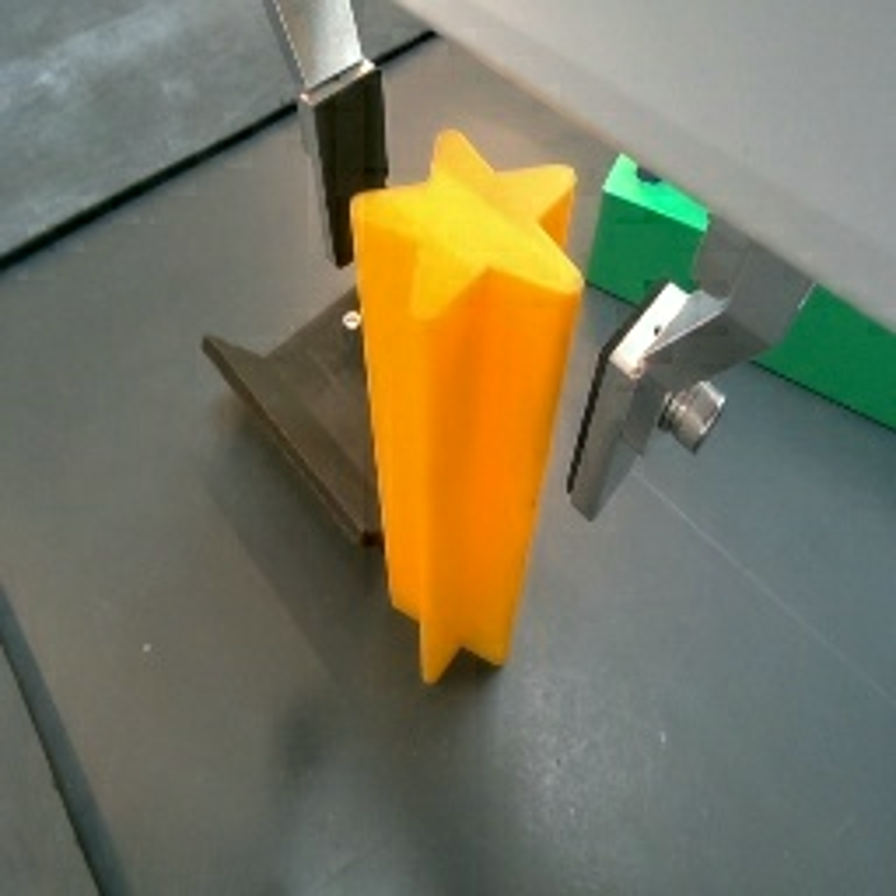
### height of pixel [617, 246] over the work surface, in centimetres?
2.5 cm

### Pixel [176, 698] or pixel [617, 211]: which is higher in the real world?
pixel [617, 211]

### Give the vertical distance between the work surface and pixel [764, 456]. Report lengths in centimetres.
0.0 cm

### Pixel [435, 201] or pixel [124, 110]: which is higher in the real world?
pixel [435, 201]

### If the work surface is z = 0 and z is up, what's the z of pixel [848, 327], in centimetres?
3.5 cm

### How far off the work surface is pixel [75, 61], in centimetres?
5.2 cm

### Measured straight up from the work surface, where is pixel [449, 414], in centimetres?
11.6 cm

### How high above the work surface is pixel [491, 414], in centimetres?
11.3 cm

